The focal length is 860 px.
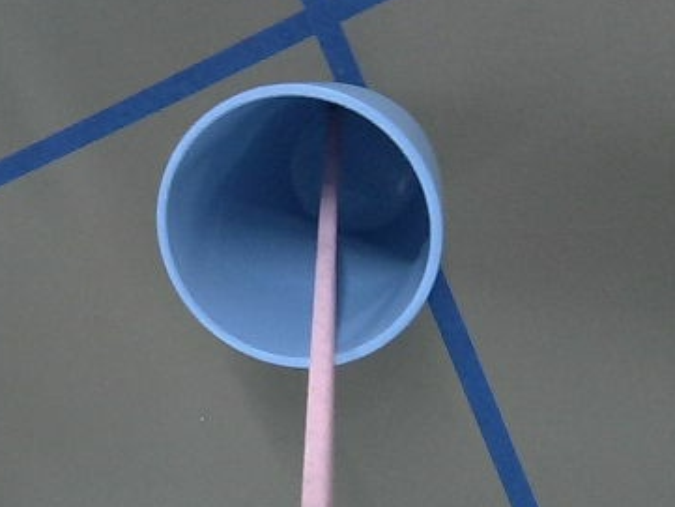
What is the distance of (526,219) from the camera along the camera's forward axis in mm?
328

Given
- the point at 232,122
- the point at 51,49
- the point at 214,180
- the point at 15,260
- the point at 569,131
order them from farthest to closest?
the point at 15,260 > the point at 51,49 > the point at 569,131 > the point at 214,180 > the point at 232,122

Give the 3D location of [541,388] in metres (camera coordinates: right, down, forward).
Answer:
(0.078, 0.052, 0.344)

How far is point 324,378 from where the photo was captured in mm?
210

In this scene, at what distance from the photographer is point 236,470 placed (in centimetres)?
37.8

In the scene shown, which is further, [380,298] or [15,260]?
[15,260]

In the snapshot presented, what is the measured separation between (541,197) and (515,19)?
0.209 feet

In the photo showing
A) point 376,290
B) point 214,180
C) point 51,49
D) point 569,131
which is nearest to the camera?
point 214,180

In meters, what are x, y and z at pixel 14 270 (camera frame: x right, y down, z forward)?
(-0.144, 0.007, 0.373)

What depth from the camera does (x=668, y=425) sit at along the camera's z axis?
0.339 meters

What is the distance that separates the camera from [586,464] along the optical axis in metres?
0.349

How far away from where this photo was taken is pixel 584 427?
0.345 m

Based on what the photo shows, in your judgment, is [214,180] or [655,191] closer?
[214,180]

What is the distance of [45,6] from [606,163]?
22.3cm

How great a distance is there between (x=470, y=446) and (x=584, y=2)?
0.173 metres

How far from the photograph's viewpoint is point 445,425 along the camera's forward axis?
1.165 ft

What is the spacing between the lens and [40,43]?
344mm

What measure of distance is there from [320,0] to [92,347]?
6.99 inches

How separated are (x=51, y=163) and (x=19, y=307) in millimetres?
69

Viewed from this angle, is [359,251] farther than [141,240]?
No

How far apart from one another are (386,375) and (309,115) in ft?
0.359

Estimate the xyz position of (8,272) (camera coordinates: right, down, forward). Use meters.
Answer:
(-0.147, 0.008, 0.374)

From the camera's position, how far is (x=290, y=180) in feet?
1.104
